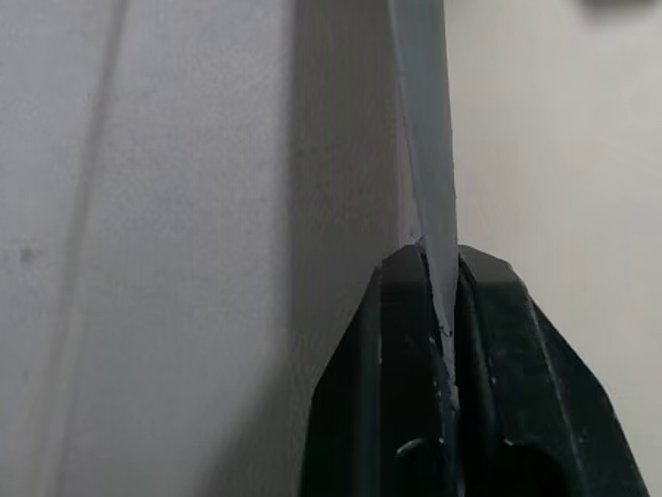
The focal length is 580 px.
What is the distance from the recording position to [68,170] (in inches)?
4.05

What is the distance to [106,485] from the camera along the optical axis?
9.3 cm

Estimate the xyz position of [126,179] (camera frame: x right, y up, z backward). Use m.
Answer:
(-0.035, 0.012, -0.104)

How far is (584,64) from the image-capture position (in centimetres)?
12.6

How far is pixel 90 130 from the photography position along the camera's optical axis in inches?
4.16

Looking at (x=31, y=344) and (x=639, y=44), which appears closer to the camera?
(x=31, y=344)

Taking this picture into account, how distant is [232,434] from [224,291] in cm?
2.3

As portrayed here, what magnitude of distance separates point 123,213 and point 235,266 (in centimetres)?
2.1

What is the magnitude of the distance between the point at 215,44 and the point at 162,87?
0.045 ft

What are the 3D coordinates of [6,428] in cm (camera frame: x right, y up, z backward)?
(-4.9, -2.7, -9.4)

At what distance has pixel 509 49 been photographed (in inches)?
5.00

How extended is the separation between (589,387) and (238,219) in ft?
0.207

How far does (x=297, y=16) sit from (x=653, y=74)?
8.2 centimetres

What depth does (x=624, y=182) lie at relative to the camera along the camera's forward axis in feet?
0.388

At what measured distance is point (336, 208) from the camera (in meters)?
0.105

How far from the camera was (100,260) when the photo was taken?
9.9 cm

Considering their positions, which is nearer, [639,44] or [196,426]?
[196,426]

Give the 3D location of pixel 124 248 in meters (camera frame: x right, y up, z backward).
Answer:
(-0.034, 0.000, -0.100)

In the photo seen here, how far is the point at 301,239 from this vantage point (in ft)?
0.336
